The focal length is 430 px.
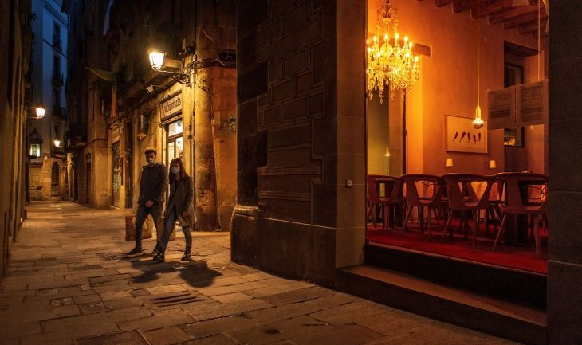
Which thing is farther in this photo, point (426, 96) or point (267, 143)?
point (426, 96)

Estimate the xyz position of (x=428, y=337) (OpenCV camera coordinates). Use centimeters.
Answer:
(119, 142, 372)

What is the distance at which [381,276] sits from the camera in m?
4.98

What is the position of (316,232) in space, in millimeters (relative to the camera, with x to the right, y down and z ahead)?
(329, 784, 5656)

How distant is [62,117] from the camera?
39344 millimetres

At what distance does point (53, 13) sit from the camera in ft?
123

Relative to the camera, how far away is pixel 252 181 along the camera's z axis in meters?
7.25

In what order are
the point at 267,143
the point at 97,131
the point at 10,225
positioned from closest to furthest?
the point at 267,143
the point at 10,225
the point at 97,131

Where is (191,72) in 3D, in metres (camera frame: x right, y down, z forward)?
(-2.84, -2.85, 12.35)

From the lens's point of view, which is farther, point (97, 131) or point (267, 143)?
point (97, 131)

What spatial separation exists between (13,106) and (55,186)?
132 feet

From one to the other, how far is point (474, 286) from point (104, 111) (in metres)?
22.7

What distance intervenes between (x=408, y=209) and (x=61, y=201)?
3364cm

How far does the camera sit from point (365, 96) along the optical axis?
5684 millimetres

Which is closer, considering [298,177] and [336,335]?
[336,335]

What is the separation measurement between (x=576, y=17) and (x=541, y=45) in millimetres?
11372

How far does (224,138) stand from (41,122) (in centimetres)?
3111

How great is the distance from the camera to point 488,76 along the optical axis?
1199cm

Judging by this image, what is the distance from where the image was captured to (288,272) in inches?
243

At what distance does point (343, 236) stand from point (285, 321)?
1.54m

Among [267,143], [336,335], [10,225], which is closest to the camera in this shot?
[336,335]

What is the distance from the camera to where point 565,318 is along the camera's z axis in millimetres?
3221

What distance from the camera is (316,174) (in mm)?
5715
